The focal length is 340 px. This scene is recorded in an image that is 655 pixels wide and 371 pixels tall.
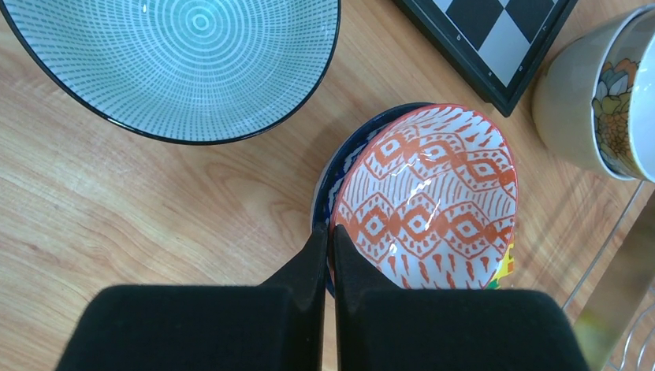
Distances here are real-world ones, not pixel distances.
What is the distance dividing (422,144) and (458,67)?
0.248ft

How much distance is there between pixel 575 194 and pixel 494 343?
14.34 inches

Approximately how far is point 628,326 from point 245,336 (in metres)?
0.324

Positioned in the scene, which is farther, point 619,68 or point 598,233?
point 598,233

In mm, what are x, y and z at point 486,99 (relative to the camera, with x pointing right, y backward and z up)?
(112, -237, 60)

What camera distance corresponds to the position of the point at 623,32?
202 millimetres

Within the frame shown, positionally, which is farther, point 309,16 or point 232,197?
point 232,197

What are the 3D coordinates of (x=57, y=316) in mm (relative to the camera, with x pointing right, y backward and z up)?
(-136, -170, -66)

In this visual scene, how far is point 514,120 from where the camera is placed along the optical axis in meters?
0.270

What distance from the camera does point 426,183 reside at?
19.7 cm

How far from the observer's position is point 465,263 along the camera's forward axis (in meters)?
0.192

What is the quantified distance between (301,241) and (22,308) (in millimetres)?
143

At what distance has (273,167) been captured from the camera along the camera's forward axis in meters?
0.200

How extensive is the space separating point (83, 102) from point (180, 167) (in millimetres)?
71

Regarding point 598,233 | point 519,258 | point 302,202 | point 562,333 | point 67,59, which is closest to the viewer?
point 562,333

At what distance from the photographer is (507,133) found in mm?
270

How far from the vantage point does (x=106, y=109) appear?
0.115 metres

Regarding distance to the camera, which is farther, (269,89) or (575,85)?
(575,85)

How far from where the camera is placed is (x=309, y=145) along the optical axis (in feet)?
0.676

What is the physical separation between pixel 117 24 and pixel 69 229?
100 mm

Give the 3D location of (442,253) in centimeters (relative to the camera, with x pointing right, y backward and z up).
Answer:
(6.7, -19.5, -3.9)

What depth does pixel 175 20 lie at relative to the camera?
0.158 meters

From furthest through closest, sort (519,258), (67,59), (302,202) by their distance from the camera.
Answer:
1. (519,258)
2. (302,202)
3. (67,59)
